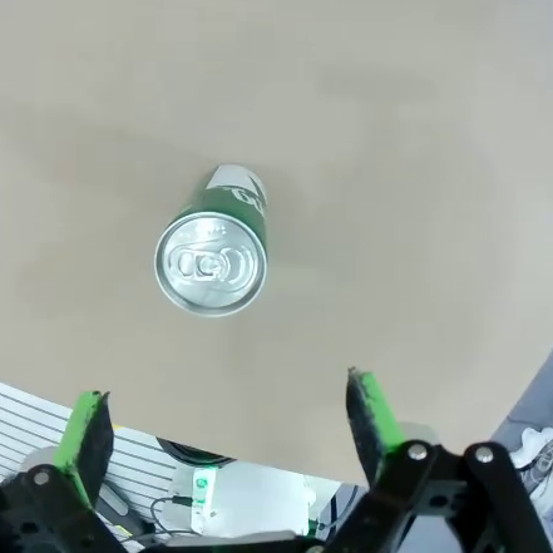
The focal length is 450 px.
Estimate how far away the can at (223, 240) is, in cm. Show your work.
Real span ≈ 4.9 cm
Edges: (159, 240), (266, 240)
Span in the image = 266 − 159 = 107 px
Depth = focal length × real span / span in the image = 450 × 4.9 / 107 = 20.6 cm
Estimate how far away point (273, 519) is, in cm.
50.1
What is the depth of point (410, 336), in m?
0.36
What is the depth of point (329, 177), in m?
0.32
